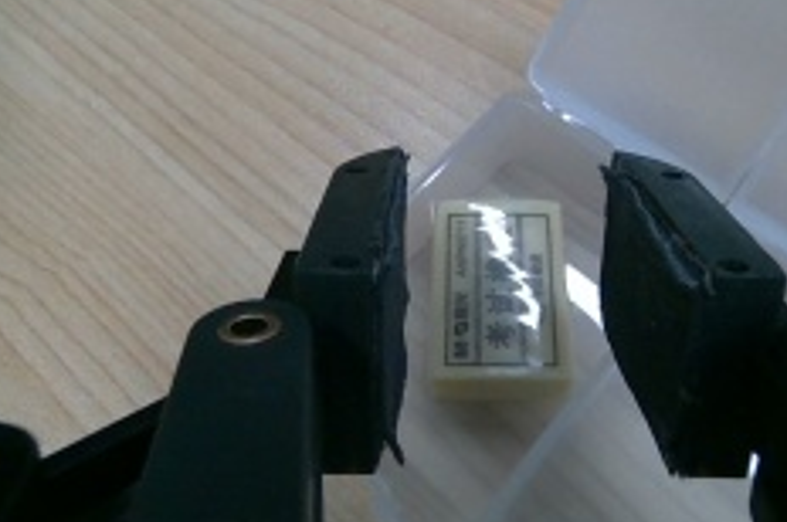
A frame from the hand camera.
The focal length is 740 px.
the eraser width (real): 0.022 meters
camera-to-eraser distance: 0.119 meters
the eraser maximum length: 0.033 meters
